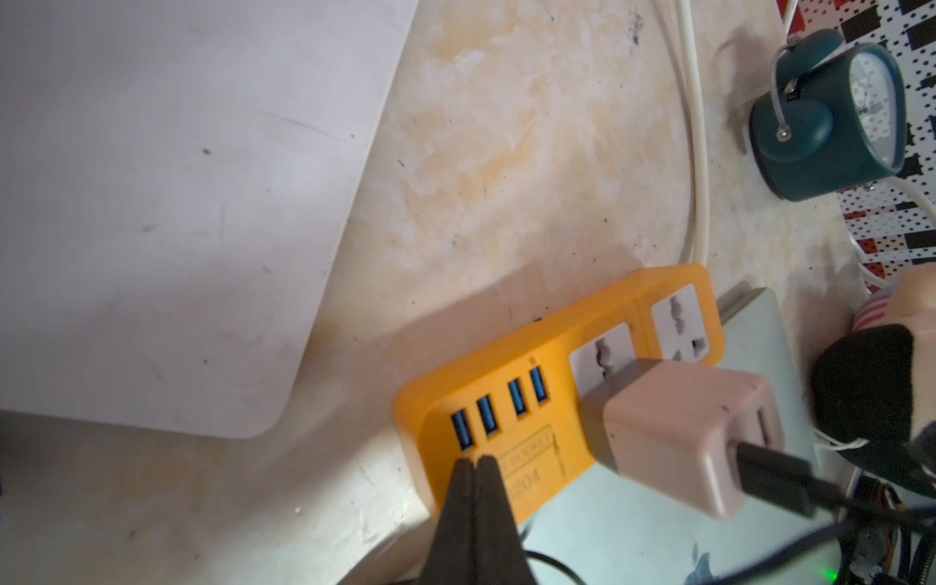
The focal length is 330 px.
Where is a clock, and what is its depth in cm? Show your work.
Position in the image: (827, 126)
Opposite edges: (806, 36), (846, 187)
Size in pixels = sqrt((846 - 806)^2 + (187 - 36)^2) = 156 px
Real size ≈ 9.9 cm
Depth = focal length * real size / size in pixels = 330 * 9.9 / 156 = 20.9 cm
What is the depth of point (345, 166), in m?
0.11
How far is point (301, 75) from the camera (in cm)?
10.2
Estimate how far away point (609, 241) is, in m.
0.18
